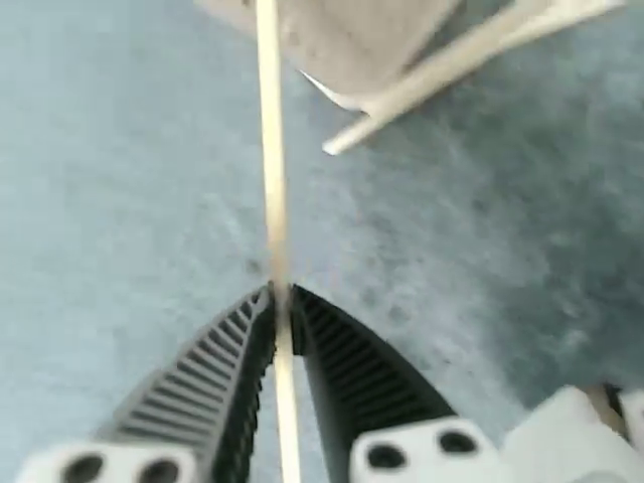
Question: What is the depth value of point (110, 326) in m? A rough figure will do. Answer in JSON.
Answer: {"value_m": 0.32}

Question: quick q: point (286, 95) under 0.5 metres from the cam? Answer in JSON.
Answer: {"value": true}

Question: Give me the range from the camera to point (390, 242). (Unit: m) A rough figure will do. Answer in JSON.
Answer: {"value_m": 0.23}

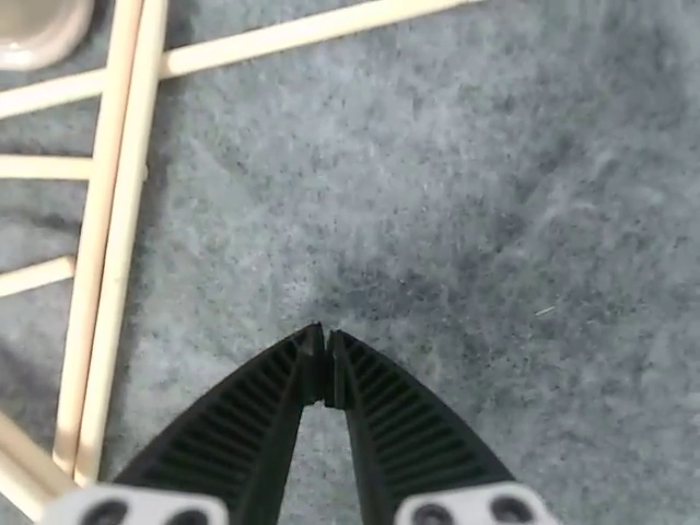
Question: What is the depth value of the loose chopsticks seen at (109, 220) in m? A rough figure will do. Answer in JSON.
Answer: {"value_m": 0.12}

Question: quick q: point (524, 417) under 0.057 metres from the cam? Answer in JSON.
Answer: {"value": false}

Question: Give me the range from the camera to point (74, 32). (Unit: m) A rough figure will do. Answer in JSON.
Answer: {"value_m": 0.12}

